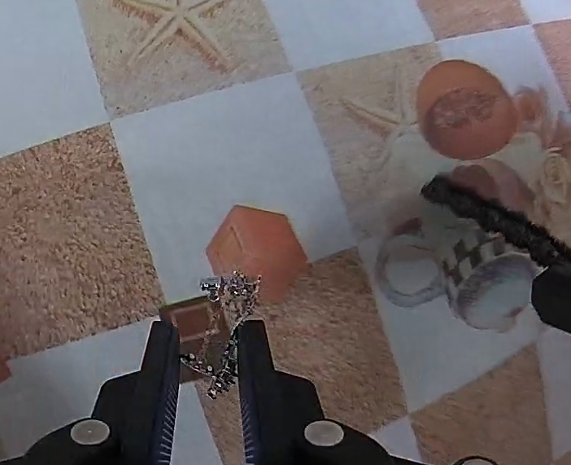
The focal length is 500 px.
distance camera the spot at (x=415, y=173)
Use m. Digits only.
0.184
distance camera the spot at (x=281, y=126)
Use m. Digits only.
0.172
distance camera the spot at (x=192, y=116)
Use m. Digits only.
0.164
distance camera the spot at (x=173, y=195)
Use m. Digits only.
0.159
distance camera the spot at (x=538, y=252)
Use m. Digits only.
0.152
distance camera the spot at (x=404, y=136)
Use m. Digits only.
0.184
